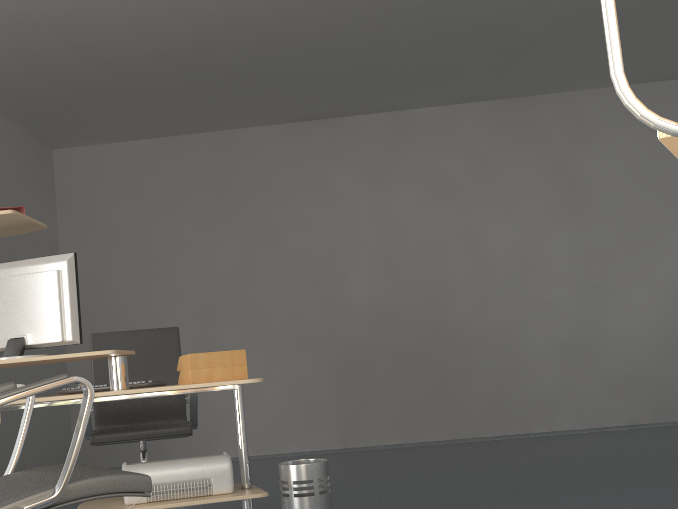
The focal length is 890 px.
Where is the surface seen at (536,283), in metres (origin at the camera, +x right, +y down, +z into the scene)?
(1.72, 0.26, 7.91)

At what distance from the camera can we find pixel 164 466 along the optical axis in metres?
3.44

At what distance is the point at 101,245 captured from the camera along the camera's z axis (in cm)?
802

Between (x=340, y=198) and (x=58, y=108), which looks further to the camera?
(x=340, y=198)

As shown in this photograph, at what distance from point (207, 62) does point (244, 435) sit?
3487mm

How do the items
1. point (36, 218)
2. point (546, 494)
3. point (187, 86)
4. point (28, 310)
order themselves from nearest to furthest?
point (28, 310), point (546, 494), point (187, 86), point (36, 218)

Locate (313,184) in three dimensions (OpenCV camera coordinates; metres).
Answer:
(-0.23, -0.63, 8.06)

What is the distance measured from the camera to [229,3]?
213 inches

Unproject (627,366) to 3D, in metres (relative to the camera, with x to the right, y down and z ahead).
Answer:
(2.47, 0.97, 7.81)

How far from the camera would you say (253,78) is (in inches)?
268

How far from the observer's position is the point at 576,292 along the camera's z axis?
7.89 metres

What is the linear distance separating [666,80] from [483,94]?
1.63 m

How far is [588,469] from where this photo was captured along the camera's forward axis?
543cm

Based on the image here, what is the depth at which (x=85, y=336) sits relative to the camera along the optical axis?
26.0ft

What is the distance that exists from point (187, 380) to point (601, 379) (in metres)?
5.24

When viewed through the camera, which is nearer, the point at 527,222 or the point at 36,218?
the point at 36,218

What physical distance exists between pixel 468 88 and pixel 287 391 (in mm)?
3050

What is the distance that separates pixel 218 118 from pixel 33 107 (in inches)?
63.0

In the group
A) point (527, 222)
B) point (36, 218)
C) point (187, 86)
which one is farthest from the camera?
point (527, 222)

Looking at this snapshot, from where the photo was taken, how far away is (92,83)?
651 cm

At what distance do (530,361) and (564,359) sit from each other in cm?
29

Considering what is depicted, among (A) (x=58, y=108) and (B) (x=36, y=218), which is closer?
(A) (x=58, y=108)

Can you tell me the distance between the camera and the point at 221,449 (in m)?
7.77
